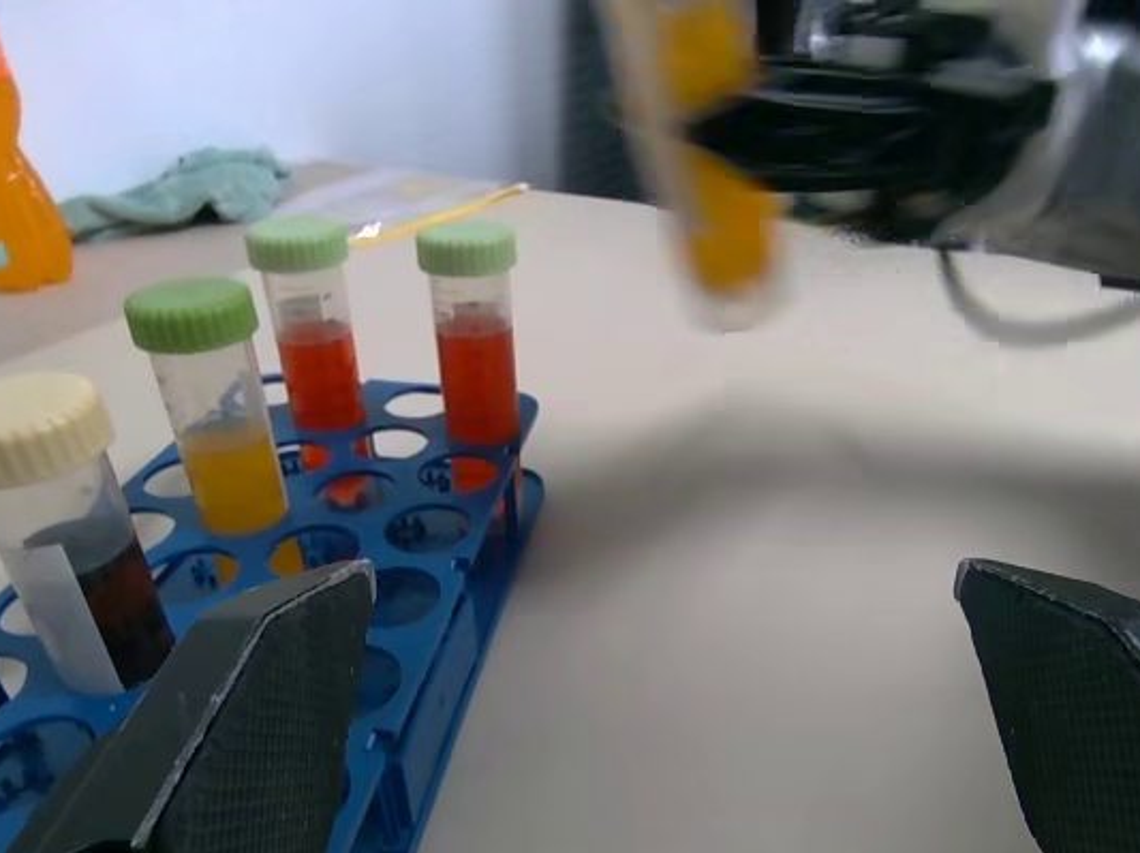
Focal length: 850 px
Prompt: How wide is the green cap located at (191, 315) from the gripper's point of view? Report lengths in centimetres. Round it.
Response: To grasp the green cap located at (191, 315), the gripper must open about 3 cm.

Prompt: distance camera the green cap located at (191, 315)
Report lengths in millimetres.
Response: Relative to the camera, the green cap located at (191, 315) sits at a depth of 226 mm.

